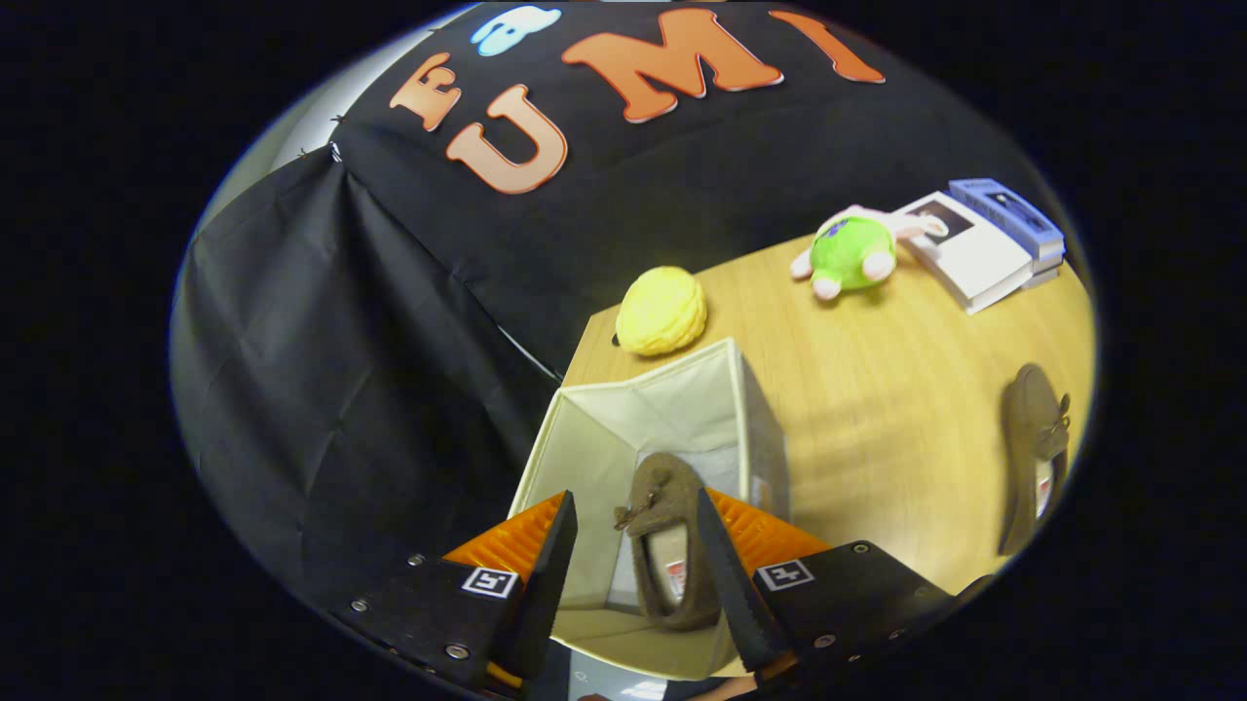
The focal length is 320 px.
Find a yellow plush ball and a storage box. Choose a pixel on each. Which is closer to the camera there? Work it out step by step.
Yellow plush ball: at (660, 322), depth ~ 47.9 cm
Storage box: at (690, 410), depth ~ 30.1 cm
Depths: 30.1 < 47.9
Closer to the camera: storage box
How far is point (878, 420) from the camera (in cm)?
25.9
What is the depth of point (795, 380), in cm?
36.5
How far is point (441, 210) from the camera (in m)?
0.70
